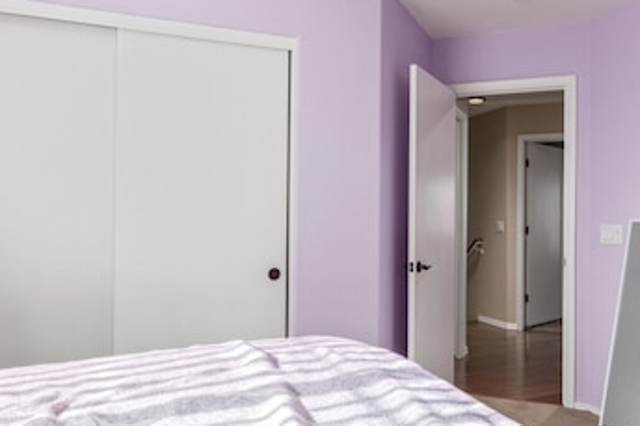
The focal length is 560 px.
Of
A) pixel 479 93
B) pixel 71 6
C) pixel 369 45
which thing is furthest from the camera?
pixel 479 93

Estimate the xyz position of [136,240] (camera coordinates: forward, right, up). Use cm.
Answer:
(261, -80, -12)

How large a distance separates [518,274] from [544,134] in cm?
146

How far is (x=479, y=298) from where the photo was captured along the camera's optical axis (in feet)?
20.2

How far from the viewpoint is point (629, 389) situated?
2816 mm

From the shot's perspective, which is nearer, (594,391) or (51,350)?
(51,350)

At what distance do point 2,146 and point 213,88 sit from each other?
888 millimetres

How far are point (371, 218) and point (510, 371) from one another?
211 cm

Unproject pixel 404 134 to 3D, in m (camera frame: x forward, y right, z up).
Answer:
(3.30, 0.52, 0.47)

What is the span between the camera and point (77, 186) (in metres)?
2.54

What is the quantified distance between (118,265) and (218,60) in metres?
1.04

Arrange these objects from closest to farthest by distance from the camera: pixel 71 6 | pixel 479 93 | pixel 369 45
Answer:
pixel 71 6 < pixel 369 45 < pixel 479 93

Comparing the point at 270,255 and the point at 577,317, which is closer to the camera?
the point at 270,255

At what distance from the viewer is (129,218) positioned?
2599 mm

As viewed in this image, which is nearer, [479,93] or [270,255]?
[270,255]

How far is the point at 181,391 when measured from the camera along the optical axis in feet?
4.59

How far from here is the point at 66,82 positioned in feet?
8.32

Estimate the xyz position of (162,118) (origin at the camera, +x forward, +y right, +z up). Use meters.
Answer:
(2.65, -0.70, 0.43)

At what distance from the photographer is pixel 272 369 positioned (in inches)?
60.5

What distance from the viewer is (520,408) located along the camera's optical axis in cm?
340

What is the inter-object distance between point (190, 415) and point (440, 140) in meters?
2.53

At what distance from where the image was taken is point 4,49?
246 cm

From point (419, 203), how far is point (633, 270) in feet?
4.11
